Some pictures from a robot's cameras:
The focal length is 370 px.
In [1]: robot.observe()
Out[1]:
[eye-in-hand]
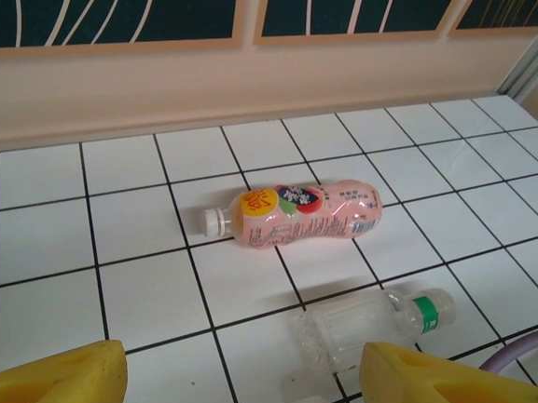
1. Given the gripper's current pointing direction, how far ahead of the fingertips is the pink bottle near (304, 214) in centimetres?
29.1
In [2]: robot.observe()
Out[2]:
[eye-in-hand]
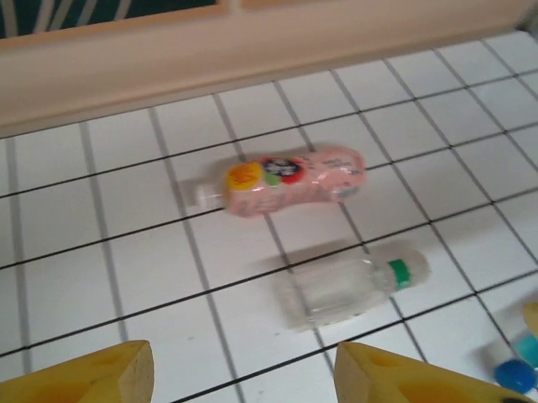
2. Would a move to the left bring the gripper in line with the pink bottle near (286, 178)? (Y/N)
N
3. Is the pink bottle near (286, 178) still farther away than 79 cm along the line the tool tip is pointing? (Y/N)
N
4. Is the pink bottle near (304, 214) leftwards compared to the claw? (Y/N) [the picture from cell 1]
N
